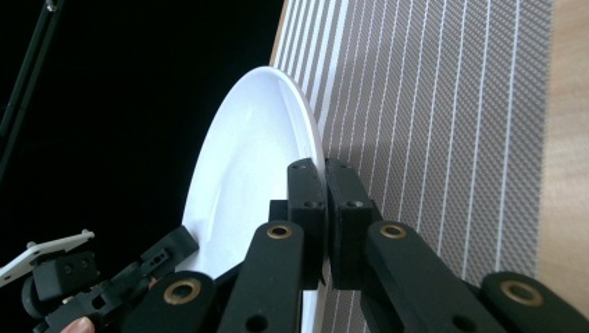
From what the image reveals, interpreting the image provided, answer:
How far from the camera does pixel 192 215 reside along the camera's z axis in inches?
9.94

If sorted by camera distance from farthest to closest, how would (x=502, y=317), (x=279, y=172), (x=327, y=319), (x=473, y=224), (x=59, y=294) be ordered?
(x=59, y=294)
(x=327, y=319)
(x=279, y=172)
(x=473, y=224)
(x=502, y=317)

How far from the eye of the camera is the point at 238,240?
0.672 feet

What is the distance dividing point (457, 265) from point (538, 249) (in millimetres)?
32

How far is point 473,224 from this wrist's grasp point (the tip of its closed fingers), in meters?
0.074

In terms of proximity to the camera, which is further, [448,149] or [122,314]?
[122,314]

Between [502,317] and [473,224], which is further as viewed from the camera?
[473,224]

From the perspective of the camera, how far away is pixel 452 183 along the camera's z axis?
0.470 feet

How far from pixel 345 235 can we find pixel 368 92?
162 millimetres

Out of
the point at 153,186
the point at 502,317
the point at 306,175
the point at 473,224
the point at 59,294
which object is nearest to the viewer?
the point at 502,317

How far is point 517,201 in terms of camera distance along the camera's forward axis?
11.8 cm

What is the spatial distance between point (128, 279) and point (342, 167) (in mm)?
202

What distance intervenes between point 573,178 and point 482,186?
30 millimetres

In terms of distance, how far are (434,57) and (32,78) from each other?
38.17 inches

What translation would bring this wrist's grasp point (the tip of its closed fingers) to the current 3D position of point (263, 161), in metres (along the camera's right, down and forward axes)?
(-0.028, -0.009, 0.075)

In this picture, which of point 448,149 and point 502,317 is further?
point 448,149

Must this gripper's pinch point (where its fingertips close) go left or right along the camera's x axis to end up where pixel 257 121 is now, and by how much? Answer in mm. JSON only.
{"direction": "left", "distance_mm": 32}

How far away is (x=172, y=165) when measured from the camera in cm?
99.4

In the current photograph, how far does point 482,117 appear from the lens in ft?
0.454

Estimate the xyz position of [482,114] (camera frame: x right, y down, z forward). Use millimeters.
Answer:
(87, -24, 139)

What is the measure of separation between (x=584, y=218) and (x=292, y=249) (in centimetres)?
10.4

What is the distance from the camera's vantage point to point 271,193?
0.176 metres

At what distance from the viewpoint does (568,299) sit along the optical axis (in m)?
0.098

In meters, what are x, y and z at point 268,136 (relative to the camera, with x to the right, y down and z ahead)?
(-0.015, -0.018, 0.184)

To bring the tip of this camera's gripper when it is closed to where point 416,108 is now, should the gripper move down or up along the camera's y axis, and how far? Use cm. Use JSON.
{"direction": "up", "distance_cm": 4.0}

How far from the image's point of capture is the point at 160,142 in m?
0.960

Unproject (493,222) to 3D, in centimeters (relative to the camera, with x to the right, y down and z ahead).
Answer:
(8.2, 2.3, 12.3)
